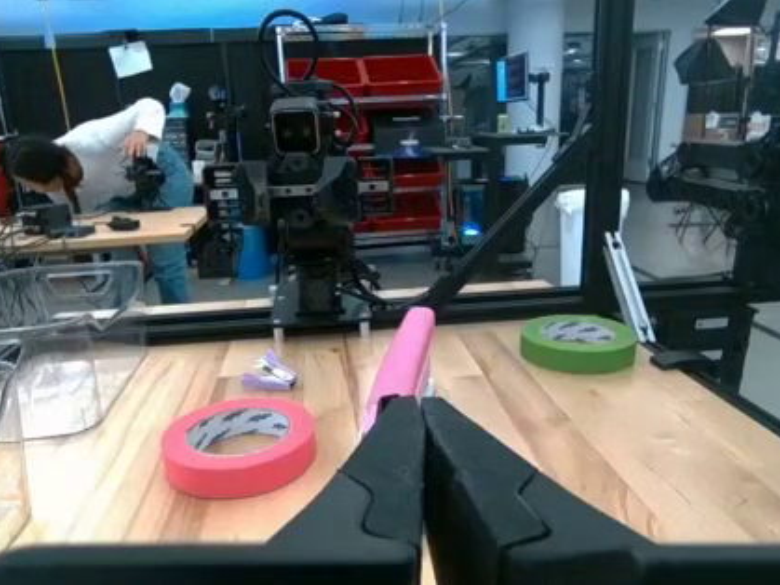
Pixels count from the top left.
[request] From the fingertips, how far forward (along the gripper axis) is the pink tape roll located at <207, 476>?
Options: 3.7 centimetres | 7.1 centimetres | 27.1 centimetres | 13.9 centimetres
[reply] 27.1 centimetres
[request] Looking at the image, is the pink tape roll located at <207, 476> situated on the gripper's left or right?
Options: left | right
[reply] left
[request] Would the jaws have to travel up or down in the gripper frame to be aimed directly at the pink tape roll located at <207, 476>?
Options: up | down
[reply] down
